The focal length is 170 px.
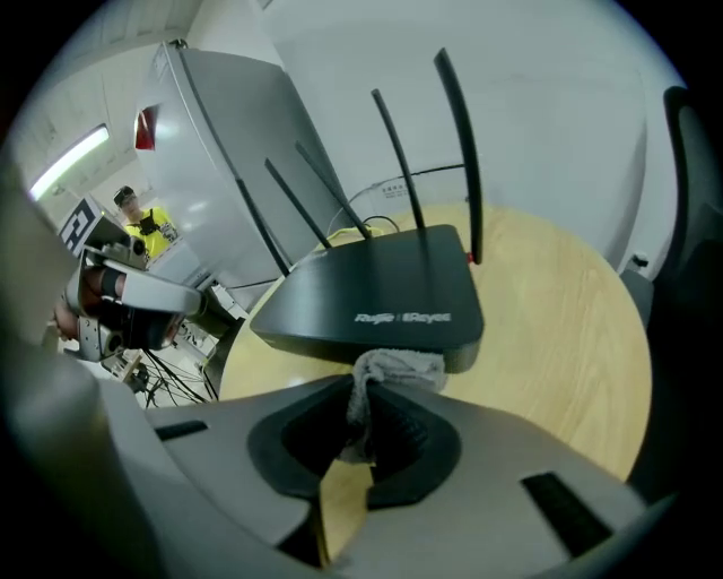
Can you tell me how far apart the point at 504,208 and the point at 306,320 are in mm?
408

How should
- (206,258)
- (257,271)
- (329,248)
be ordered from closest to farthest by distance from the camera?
(329,248) < (257,271) < (206,258)

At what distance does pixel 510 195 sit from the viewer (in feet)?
1.05

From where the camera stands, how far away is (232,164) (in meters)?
0.31

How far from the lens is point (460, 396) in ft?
0.33

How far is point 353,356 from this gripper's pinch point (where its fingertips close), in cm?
3.3

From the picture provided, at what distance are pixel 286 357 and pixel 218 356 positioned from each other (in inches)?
31.19

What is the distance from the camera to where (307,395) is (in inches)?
2.93

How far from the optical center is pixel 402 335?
0.361 feet

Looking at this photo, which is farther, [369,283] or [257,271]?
[257,271]

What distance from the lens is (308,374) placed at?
0.16 meters

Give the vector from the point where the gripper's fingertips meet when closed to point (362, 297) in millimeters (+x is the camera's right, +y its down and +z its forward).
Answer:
(8, -43, 48)

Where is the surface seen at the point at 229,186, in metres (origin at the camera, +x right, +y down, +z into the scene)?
(-0.317, -0.244, 0.317)

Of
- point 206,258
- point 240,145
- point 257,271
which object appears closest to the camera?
point 240,145

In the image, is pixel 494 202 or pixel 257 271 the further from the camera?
pixel 257 271

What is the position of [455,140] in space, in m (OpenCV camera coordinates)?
(0.227, -0.351, 0.305)

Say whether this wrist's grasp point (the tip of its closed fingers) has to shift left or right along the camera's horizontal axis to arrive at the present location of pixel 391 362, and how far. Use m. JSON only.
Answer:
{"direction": "right", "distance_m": 0.027}

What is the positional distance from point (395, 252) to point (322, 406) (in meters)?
0.17

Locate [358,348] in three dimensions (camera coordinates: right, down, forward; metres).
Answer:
(-0.002, 0.047, 0.124)

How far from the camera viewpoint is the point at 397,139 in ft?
0.54

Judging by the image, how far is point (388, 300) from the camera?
140mm

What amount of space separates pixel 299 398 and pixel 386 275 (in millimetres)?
128

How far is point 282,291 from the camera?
0.754 ft

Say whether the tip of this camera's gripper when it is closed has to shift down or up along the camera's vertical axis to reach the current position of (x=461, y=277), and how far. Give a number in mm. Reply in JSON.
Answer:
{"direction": "up", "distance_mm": 60}

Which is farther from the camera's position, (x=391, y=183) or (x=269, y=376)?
(x=391, y=183)

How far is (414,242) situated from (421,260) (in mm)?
42

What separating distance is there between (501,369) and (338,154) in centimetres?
62.7
